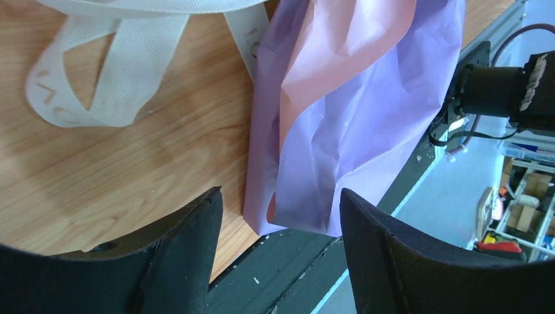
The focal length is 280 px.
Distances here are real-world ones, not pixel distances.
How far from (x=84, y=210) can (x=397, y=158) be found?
172mm

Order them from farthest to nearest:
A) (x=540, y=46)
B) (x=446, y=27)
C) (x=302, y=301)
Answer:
(x=540, y=46), (x=302, y=301), (x=446, y=27)

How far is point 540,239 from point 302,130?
162.79 inches

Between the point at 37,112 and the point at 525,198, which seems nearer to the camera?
the point at 37,112

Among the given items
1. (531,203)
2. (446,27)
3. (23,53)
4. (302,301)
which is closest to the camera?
(23,53)

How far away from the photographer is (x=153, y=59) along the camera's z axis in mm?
135

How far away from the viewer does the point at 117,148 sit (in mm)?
134

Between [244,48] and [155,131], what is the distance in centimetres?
7.0

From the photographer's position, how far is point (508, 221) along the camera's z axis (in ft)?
10.871

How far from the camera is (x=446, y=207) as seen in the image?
1.618 ft

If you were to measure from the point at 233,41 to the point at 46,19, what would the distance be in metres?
0.083

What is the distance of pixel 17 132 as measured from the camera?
0.109 meters

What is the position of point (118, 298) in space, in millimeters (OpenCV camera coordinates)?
(-33, 27, 55)

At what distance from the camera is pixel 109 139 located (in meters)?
0.131

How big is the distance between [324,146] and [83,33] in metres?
0.116

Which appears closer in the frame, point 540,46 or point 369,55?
point 369,55

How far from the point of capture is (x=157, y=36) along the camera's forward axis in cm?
13.3

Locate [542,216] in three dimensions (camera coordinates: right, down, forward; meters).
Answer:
(2.981, 0.653, 3.212)

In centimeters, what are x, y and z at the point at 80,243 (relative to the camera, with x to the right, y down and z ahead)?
(-9.6, 4.0, 13.3)

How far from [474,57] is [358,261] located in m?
0.409

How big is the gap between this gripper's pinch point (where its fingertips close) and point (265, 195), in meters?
0.021

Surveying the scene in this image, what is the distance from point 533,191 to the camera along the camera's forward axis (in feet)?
11.260

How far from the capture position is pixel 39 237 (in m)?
0.122

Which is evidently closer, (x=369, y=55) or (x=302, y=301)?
(x=369, y=55)

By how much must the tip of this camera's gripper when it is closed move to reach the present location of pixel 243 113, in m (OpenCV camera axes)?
(-0.023, -0.046, 0.026)

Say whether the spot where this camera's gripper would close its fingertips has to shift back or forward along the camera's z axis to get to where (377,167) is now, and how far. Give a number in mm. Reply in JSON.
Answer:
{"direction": "forward", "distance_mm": 20}

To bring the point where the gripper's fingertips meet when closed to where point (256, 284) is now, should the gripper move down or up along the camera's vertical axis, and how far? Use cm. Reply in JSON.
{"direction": "down", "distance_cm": 7.8}
